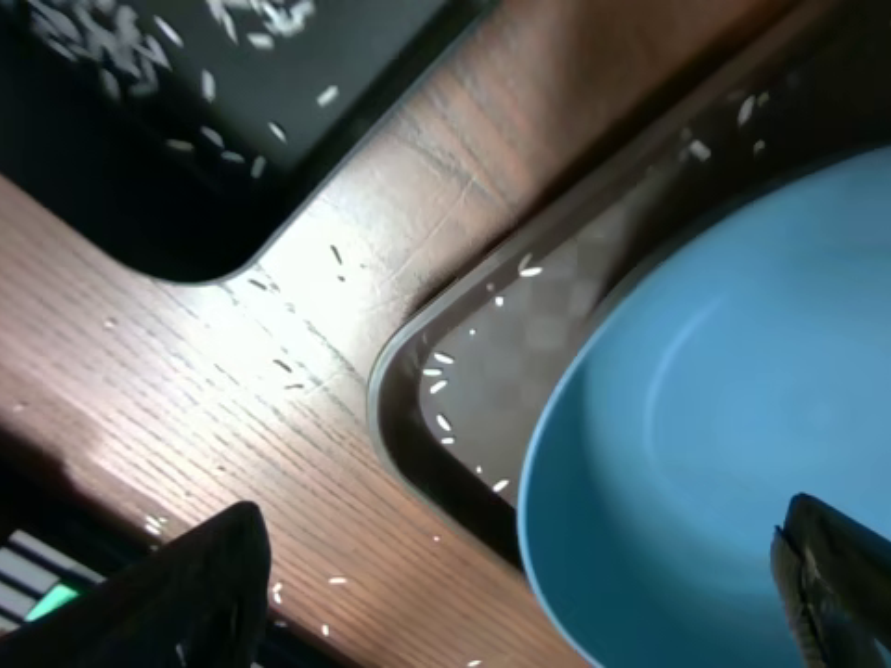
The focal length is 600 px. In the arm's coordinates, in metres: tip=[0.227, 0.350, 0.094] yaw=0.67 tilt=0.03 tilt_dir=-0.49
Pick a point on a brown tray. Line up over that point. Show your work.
Brown tray: at (871, 73)
Where the gripper would land: (510, 303)
Offset right in the image ≈ 0.091 m
Offset up in the image ≈ 0.065 m
Image right, in the arm's axes = (cos(yaw), sin(yaw)) = (cos(0.67), sin(0.67)) = (0.784, 0.621)
Image up, in the arm's axes = (-sin(yaw), cos(yaw)) = (-0.621, 0.784)
Move = offset right * image right + offset up * image up = 0.091 * (0.784, 0.621) + 0.065 * (-0.621, 0.784) = (0.031, 0.107) m
Target = tip + move = (0.227, 0.350) + (0.031, 0.107) = (0.258, 0.457) m
Length of the move = sqrt(0.031^2 + 0.107^2) = 0.111 m
Lined up before the move (within 0.02 m)? 0.111 >= 0.02, so no
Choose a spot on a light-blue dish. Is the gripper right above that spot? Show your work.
Light-blue dish: at (854, 359)
Where the gripper would land: (510, 303)
Offset right in the image ≈ 0.109 m
Offset up in the image ≈ -0.019 m
Image right, in the arm's axes = (cos(yaw), sin(yaw)) = (cos(0.67), sin(0.67)) = (0.784, 0.621)
Image up, in the arm's axes = (-sin(yaw), cos(yaw)) = (-0.621, 0.784)
Move = offset right * image right + offset up * image up = 0.109 * (0.784, 0.621) + (-0.019) * (-0.621, 0.784) = (0.097, 0.053) m
Target = tip + move = (0.227, 0.350) + (0.097, 0.053) = (0.324, 0.403) m
Length of the move = sqrt(0.097^2 + 0.053^2) = 0.111 m
Lined up (within 0.02 m)? 0.111 >= 0.02, so no
